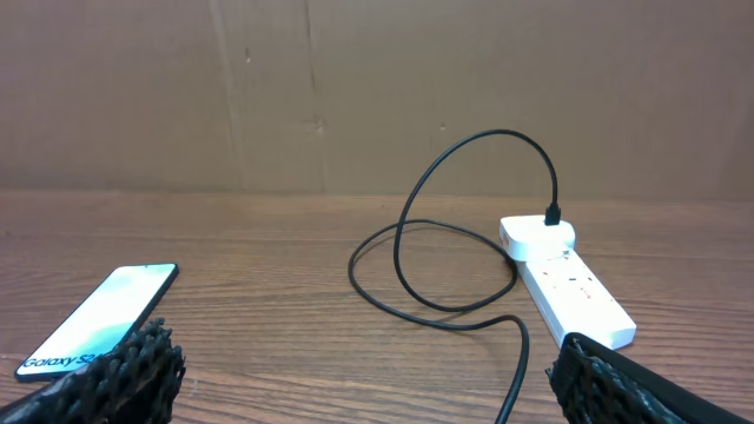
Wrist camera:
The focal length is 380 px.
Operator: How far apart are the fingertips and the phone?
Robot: 391 millimetres
